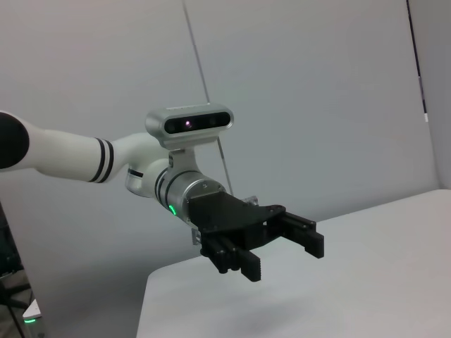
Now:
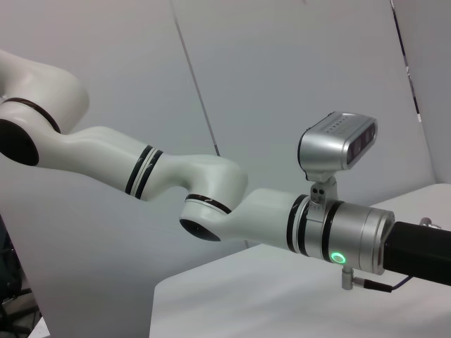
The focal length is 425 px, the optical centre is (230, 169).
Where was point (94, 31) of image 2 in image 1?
[100, 14]
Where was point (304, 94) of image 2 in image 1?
[311, 90]
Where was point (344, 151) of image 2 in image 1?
moved
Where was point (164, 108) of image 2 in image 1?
[167, 96]
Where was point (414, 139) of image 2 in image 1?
[419, 143]
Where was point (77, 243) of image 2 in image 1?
[72, 228]
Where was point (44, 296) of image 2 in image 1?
[37, 278]
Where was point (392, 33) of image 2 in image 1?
[405, 33]
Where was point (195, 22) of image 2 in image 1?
[203, 11]
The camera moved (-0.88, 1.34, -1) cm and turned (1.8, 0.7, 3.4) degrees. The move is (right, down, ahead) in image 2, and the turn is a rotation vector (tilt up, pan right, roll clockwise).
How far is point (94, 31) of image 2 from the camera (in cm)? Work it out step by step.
Match in image 1: (100, 14)
Lens distortion: small
With the camera's turn undone = (100, 14) rotated by (-1.8, -0.7, -3.4) degrees = (87, 36)
Shift in x = 87 − 94 = -7 px, too small to triangulate
Depth by eye ≈ 77.9 cm
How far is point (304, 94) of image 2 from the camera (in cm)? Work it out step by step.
Match in image 1: (311, 90)
Lens distortion: small
With the camera's turn undone = (311, 90) rotated by (-1.8, -0.7, -3.4) degrees = (301, 99)
Shift in y = 99 − 94 = 5 px, too small to triangulate
Depth by eye ≈ 84.8 cm
